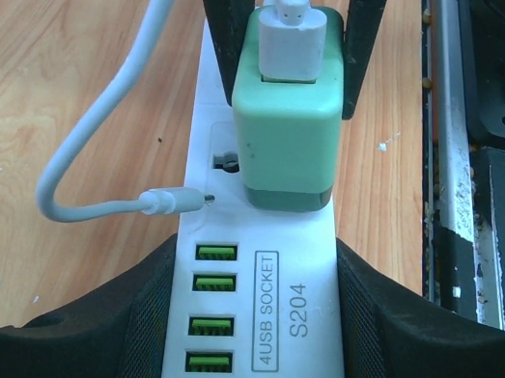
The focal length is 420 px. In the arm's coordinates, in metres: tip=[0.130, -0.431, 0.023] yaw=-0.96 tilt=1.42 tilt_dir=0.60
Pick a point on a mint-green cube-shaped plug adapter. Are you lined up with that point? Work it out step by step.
Mint-green cube-shaped plug adapter: pixel (286, 113)
Where the gripper would land, going straight down: (259, 244)
Gap right in the image ≈ 0.000 m
Gap up in the image ≈ 0.001 m
Image right, in the arm's axes = (cos(yaw), sin(yaw)) = (cos(-0.96), sin(-0.96)) = (0.574, -0.819)
Image up, in the arm's axes = (-sin(yaw), cos(yaw)) = (0.819, 0.574)
Move = gap right × image right + gap up × image up = 0.000 × (0.574, -0.819) + 0.001 × (0.819, 0.574) = (0.001, 0.001) m
Goal = tip + move = (0.130, -0.431) + (0.001, 0.001) = (0.131, -0.430) m
Length of the move = √(0.001² + 0.001²) = 0.001 m
Lined up (within 0.02 m)? 0.001 < 0.02, so yes
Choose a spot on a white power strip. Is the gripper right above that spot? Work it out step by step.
White power strip: pixel (258, 366)
Where the gripper would land, going straight down: (259, 244)
Gap right in the image ≈ -0.002 m
Gap up in the image ≈ -0.044 m
Image right, in the arm's axes = (cos(yaw), sin(yaw)) = (cos(-0.96), sin(-0.96)) = (0.574, -0.819)
Image up, in the arm's axes = (-sin(yaw), cos(yaw)) = (0.819, 0.574)
Move = gap right × image right + gap up × image up = -0.002 × (0.574, -0.819) + (-0.044) × (0.819, 0.574) = (-0.037, -0.024) m
Goal = tip + move = (0.130, -0.431) + (-0.037, -0.024) = (0.093, -0.455) m
Length of the move = √((-0.037)² + (-0.024)²) = 0.044 m
Lined up (within 0.02 m)? 0.044 ≥ 0.02, so no
